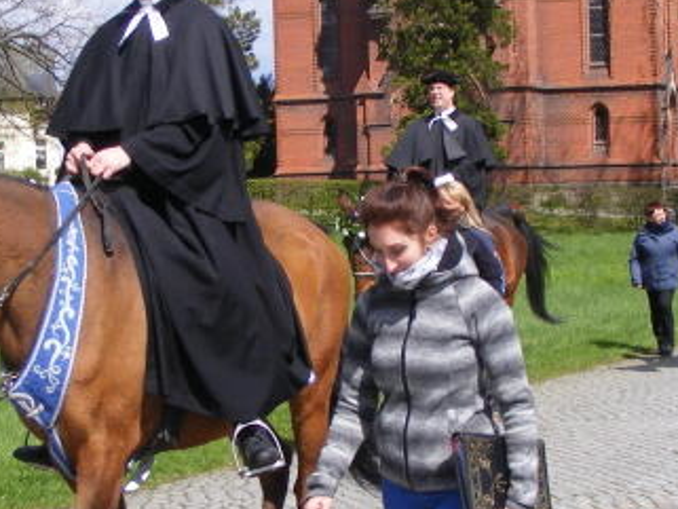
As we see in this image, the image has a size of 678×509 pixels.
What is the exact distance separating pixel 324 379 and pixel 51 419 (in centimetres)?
184

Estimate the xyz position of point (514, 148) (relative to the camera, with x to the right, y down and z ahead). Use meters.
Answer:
(6.70, -4.04, 65.37)

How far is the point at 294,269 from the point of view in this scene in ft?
23.6

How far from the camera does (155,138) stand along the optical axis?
20.1 ft

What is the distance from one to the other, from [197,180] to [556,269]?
90.5 ft

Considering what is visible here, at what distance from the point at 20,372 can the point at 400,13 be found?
55.9 metres

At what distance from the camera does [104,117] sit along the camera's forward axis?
634cm

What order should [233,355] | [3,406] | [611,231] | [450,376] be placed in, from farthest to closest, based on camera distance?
[611,231], [3,406], [233,355], [450,376]

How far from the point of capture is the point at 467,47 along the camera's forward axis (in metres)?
60.1

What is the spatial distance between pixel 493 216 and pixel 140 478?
984 cm

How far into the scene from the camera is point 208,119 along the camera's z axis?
623cm

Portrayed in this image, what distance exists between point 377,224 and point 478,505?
893 millimetres

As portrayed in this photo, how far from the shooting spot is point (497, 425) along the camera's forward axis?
5284mm

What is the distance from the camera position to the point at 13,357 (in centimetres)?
596

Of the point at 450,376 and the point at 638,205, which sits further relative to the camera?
the point at 638,205

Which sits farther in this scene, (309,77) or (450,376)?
(309,77)

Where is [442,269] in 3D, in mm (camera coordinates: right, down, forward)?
(321, 46, 5288)

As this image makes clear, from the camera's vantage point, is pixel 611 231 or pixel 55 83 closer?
pixel 55 83

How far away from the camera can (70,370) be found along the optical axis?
586 centimetres

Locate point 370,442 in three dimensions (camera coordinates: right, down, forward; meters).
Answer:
(0.10, 0.60, 5.41)

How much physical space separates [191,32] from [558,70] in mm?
61297

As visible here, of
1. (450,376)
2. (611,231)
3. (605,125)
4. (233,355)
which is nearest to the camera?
(450,376)

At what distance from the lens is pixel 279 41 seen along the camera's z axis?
68.6 metres
